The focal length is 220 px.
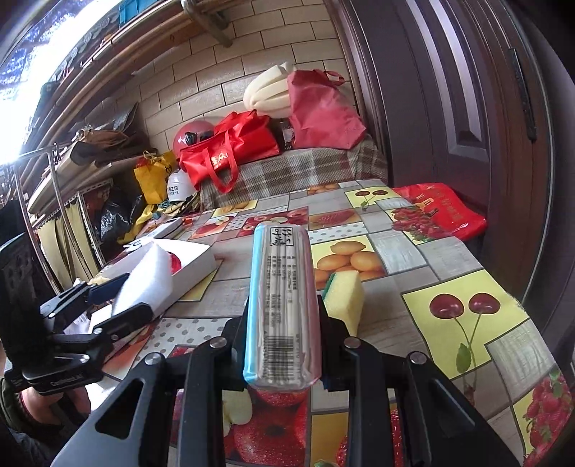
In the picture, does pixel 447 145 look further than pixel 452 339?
Yes

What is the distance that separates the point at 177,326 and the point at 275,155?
0.731m

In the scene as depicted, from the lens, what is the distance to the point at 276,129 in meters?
0.876

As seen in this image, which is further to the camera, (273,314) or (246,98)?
(246,98)

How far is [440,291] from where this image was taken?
0.199m

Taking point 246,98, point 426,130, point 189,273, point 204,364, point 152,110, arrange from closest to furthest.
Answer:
point 204,364
point 189,273
point 426,130
point 246,98
point 152,110

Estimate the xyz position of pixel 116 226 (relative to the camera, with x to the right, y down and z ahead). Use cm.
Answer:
(-91.4, -9.2, 94.4)

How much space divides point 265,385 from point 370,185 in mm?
619

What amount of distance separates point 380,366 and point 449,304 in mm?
181

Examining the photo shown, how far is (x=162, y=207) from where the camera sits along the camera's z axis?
1019 millimetres

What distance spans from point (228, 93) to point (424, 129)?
95.3 centimetres

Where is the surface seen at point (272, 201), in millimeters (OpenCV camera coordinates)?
(-37, -130, 672)

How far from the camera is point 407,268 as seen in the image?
0.251 m

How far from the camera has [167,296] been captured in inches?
6.00

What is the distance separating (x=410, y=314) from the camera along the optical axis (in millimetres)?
190

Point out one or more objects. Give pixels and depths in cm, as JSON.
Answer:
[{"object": "wrapped tissue pack", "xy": [282, 305], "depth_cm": 8.0}, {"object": "yellow sponge", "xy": [344, 298], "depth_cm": 18.2}]

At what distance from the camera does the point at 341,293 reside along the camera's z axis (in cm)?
19.0

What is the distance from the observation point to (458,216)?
19.19 inches
